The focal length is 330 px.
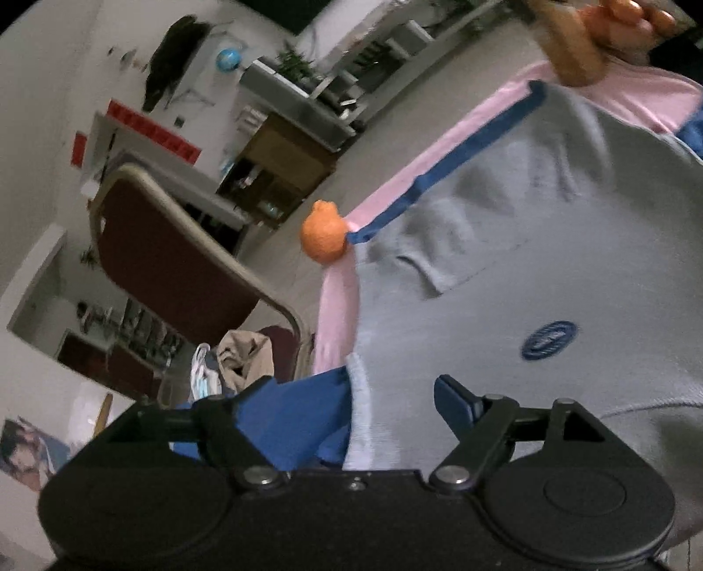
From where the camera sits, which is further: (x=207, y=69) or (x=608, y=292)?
(x=207, y=69)

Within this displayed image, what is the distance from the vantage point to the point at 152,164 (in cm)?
271.2

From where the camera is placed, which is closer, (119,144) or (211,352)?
(211,352)

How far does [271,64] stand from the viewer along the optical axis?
178.6 centimetres

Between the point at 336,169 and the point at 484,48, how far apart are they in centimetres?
135.0

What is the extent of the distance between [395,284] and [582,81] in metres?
0.417

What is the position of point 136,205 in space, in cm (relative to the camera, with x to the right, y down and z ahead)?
(-43.3, -19.1, 50.9)

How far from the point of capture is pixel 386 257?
477 mm

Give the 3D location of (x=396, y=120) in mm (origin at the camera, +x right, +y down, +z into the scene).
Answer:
(236, -1148, 1822)

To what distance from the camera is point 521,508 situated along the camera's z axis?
0.141 ft

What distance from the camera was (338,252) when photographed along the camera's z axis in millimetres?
600

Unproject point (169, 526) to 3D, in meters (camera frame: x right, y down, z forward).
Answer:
(-0.030, 0.036, 0.037)

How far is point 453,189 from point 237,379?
470mm

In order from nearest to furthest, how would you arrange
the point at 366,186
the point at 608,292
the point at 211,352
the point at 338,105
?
the point at 608,292
the point at 211,352
the point at 366,186
the point at 338,105

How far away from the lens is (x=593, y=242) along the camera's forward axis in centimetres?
24.0

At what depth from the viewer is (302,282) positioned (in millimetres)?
1783

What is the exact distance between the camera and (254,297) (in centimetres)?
61.2

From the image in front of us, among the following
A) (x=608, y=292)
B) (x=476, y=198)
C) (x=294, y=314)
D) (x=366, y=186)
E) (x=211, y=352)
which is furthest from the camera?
(x=366, y=186)

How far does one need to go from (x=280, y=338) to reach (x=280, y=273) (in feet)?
5.346

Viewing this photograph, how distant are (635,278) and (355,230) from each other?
49.4 centimetres

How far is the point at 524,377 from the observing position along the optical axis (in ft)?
0.808

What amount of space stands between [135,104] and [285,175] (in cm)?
160.5

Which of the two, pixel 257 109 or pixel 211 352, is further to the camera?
pixel 257 109
